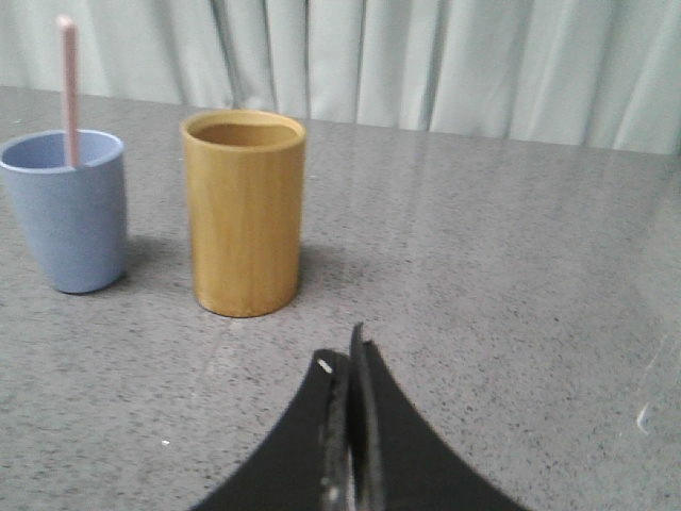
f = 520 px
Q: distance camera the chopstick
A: 28.9 centimeters from the camera.
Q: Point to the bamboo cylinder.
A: <246, 213>
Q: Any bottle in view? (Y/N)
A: N
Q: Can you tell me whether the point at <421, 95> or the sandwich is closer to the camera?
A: I can't find the sandwich in this picture.
